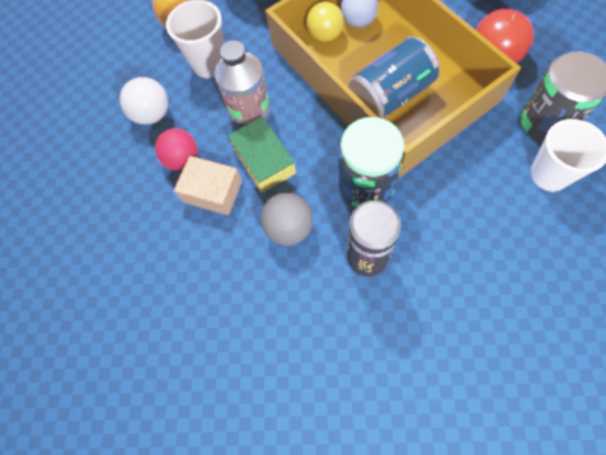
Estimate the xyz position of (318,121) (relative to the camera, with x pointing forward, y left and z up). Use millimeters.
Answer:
(701, -22, 157)

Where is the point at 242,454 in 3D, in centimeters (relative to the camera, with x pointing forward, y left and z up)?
(56.6, 6.8, -25.4)

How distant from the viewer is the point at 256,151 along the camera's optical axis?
65.0 centimetres

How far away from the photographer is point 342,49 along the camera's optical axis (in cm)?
73.7

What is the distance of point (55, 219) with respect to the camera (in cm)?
67.4

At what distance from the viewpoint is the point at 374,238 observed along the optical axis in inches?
19.65

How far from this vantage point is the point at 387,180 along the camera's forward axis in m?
0.57

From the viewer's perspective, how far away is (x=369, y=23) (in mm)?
731

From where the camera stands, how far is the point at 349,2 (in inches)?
27.72

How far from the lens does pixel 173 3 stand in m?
0.70

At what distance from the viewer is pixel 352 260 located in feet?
1.91

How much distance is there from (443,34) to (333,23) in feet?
0.54

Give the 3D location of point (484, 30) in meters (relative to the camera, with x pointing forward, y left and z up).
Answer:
(0.665, -0.256, 0.279)

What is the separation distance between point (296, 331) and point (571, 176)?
0.38m

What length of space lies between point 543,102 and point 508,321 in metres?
0.28
